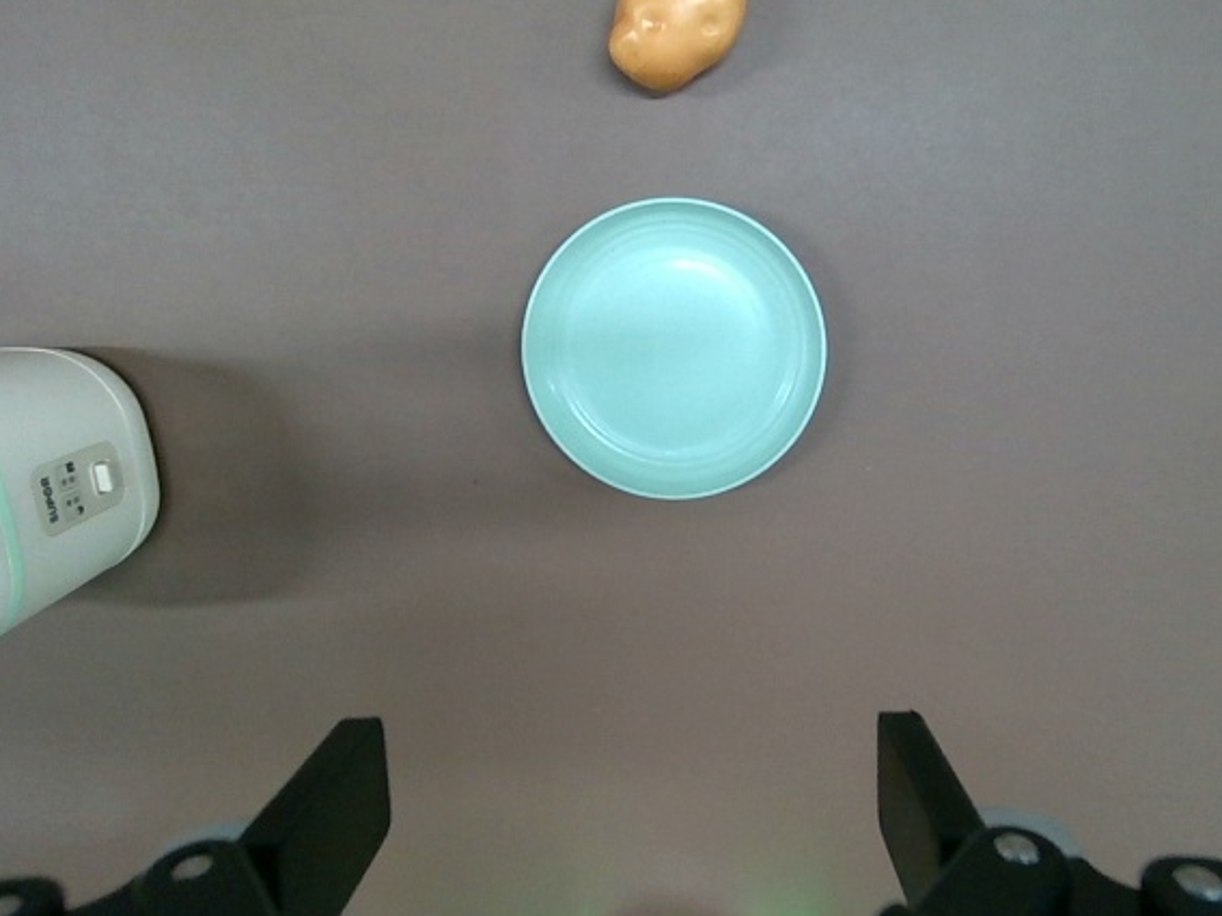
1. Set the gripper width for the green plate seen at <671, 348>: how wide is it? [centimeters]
about 20.2 cm
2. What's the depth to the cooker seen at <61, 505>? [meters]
about 0.485 m
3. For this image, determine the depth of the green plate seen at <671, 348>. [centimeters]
about 55.8 cm
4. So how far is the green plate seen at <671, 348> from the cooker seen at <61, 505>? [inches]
about 14.9 in
